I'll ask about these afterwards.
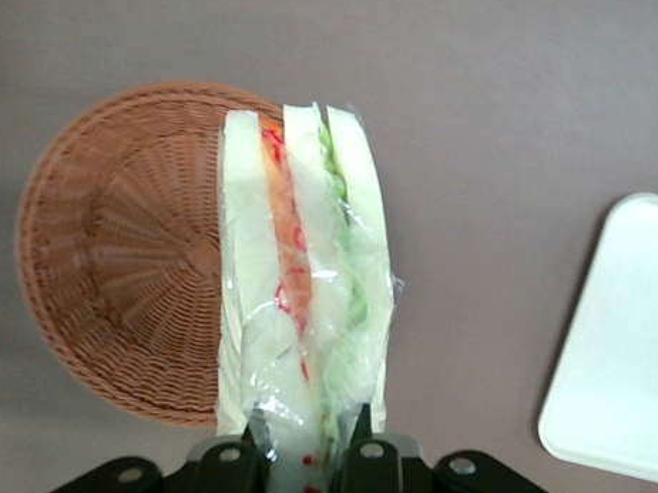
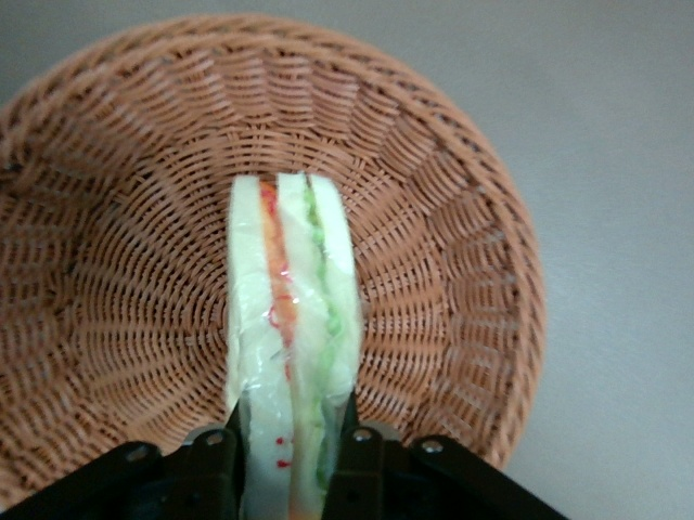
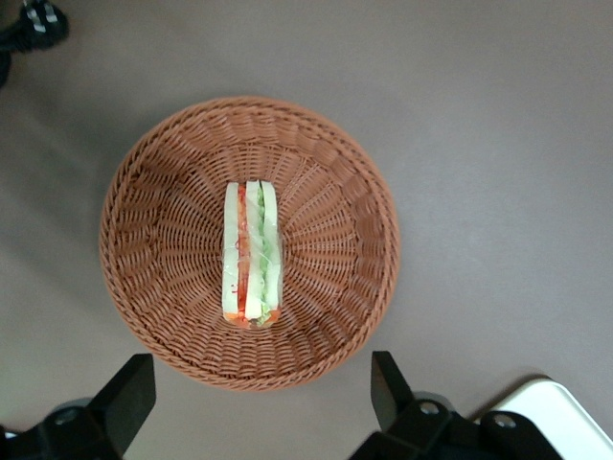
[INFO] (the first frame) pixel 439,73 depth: 46.7 centimetres
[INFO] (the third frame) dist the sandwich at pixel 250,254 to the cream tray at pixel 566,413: 43.6 centimetres
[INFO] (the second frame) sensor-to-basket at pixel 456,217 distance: 21.8 centimetres
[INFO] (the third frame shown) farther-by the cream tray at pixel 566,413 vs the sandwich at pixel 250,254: 13.2 centimetres
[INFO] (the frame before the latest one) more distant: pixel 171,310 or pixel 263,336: pixel 171,310
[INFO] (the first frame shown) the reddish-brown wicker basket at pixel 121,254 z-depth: 51.6 centimetres
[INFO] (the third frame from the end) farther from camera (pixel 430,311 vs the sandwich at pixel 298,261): pixel 430,311
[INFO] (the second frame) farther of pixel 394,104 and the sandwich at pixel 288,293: pixel 394,104
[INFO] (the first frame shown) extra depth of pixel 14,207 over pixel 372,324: 38.5 centimetres
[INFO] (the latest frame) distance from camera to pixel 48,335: 43.7 centimetres
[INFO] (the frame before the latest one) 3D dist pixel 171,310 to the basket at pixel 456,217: 16.5 centimetres
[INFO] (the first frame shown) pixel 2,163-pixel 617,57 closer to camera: pixel 617,57
